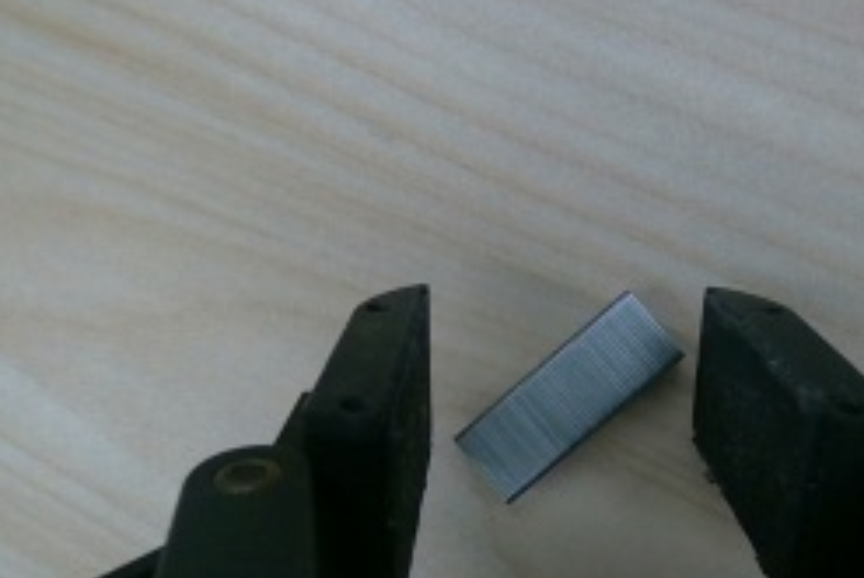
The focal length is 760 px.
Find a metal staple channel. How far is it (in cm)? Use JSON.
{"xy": [620, 352], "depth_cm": 11.1}
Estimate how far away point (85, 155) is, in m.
0.130
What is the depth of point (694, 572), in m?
0.118
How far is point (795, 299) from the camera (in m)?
0.119
